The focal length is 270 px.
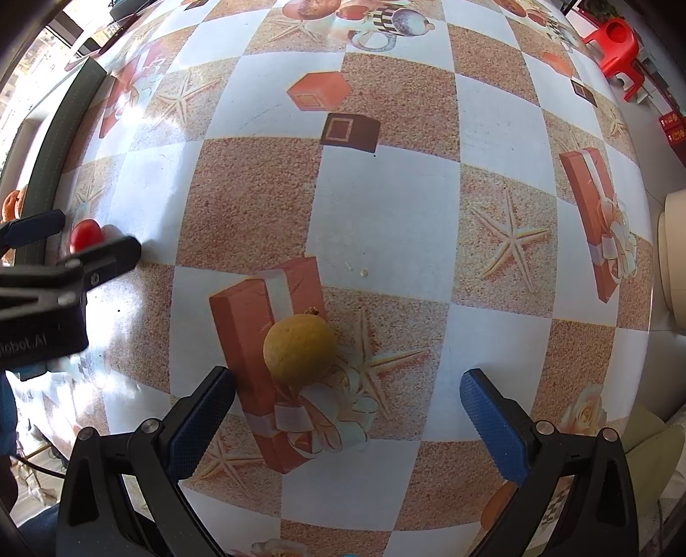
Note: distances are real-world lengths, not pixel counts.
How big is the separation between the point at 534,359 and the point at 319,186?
0.15 metres

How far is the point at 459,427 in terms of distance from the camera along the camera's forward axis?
121 millimetres

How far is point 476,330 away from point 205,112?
0.20 meters

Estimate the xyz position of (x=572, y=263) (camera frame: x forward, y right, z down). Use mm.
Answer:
(122, 144, -12)

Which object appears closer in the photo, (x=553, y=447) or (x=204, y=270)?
(x=553, y=447)

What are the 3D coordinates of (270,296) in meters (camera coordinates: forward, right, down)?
(0.126, -0.035, 0.008)

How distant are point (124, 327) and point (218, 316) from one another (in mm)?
76

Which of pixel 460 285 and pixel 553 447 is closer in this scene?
pixel 553 447

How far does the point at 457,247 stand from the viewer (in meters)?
0.12

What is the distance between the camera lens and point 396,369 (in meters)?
0.12

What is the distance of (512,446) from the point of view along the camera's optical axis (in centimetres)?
5.8

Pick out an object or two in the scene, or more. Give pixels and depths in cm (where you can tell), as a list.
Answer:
- small yellow-brown round fruit [300,348]: 10.0 cm
- red stool [616,47]

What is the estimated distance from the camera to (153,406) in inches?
4.89

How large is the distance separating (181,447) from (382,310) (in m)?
0.10

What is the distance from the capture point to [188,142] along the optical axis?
0.13 m

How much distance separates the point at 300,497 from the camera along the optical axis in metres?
0.12

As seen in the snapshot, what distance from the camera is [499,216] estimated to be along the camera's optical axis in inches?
4.92

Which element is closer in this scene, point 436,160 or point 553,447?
point 553,447
